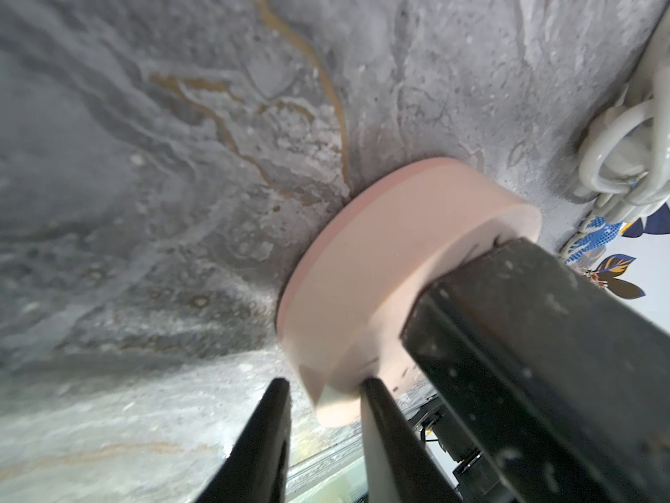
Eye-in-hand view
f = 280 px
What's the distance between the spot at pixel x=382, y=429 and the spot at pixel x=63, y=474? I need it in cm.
approx. 9.3 centimetres

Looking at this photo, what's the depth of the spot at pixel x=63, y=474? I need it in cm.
approx. 8.2 centimetres

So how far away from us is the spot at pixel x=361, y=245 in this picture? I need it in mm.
approx. 75 millimetres

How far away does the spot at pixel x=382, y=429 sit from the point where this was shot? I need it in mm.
approx. 80 millimetres

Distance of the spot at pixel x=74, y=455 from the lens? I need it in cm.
approx. 7.9 centimetres

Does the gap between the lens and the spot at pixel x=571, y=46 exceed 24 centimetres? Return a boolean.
false

